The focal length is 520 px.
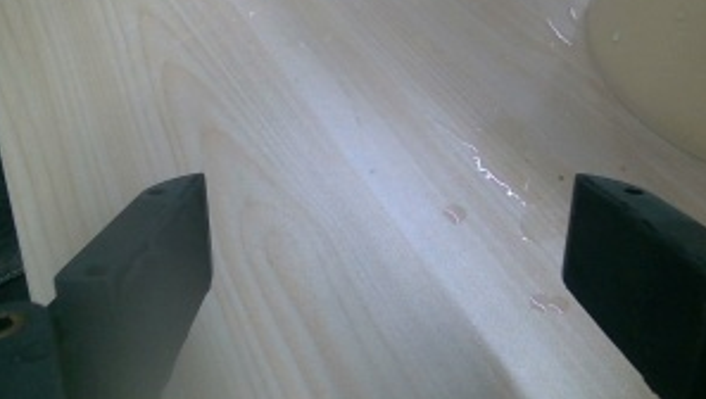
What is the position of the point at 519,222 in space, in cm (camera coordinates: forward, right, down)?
(16.0, 5.1, 0.7)

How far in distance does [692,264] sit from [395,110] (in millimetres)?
127

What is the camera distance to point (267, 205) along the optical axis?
17.0 centimetres

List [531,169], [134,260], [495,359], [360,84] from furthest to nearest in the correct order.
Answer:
[360,84], [531,169], [495,359], [134,260]

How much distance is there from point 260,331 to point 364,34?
0.127 metres

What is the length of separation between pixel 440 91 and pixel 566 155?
0.050 meters

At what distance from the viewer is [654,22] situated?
0.154 metres

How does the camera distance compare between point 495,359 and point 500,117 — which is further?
point 500,117

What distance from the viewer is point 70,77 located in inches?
8.29

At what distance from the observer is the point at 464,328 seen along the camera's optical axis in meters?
0.144

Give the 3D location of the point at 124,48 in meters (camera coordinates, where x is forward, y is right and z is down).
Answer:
(0.217, -0.099, -0.065)

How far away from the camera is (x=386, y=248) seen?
0.159 metres

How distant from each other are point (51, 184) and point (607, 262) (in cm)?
17.7

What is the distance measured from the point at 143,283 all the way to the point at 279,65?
147 mm

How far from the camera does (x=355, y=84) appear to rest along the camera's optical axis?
19.6 cm

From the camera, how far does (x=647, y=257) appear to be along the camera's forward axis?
8.0cm

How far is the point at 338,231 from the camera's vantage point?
0.163m

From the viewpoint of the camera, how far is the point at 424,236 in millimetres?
160

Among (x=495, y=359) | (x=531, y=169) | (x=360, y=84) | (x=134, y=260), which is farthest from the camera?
(x=360, y=84)

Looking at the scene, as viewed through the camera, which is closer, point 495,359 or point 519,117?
point 495,359

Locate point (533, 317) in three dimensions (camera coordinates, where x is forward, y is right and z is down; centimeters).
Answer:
(14.5, 5.0, 3.2)

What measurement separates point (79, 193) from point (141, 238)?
0.121 m

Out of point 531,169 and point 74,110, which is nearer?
point 531,169
